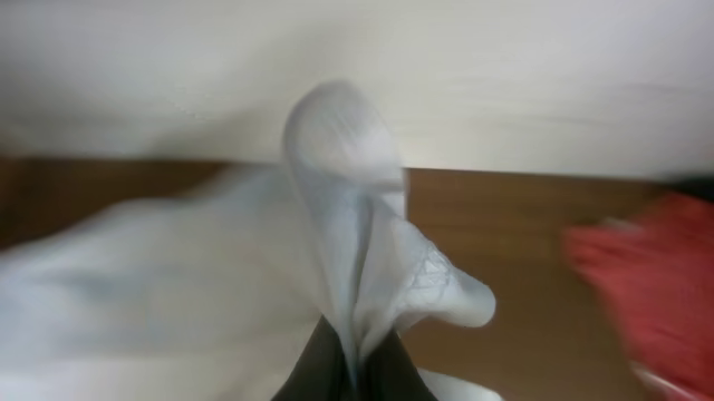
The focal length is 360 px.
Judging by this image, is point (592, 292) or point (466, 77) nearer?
point (466, 77)

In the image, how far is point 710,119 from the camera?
0.42 m

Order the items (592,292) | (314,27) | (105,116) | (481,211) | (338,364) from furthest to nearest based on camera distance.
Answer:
(105,116) → (481,211) → (592,292) → (314,27) → (338,364)

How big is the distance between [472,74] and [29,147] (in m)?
1.04

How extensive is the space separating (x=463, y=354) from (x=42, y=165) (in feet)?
3.48

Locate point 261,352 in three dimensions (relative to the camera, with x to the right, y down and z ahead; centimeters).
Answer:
(-10.4, 17.3, 40.6)

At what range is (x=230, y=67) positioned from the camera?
0.54m

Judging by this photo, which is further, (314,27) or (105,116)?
(105,116)

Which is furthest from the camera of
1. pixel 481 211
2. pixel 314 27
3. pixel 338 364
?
pixel 481 211

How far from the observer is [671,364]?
16.95 inches

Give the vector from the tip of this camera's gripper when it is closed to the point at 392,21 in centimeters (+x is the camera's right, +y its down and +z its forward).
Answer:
(4.4, -23.6, 31.4)

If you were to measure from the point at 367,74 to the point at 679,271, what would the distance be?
48.5 cm

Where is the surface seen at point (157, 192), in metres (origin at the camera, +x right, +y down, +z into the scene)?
(-0.418, -0.015, 0.770)

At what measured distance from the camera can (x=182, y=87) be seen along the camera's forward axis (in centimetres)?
61.1

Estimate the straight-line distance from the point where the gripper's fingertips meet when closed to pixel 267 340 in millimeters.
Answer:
357

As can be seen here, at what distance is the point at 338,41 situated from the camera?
0.45 m

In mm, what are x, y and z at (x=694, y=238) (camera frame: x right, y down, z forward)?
(462, 54, 486)

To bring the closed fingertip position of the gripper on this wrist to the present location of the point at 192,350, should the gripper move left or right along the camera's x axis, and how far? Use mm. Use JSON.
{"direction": "left", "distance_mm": 187}

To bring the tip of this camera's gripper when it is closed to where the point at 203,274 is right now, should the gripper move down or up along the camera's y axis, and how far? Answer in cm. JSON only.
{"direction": "down", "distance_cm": 6.4}

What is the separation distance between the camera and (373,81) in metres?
0.50

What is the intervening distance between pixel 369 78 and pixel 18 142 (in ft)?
2.96

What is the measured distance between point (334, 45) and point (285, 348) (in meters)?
0.37

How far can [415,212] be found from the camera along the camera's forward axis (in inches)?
24.12

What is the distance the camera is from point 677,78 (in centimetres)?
38.7

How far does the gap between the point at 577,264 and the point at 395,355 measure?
55.1cm

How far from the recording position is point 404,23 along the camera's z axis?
1.333 feet

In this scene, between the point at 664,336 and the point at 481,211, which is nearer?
the point at 664,336
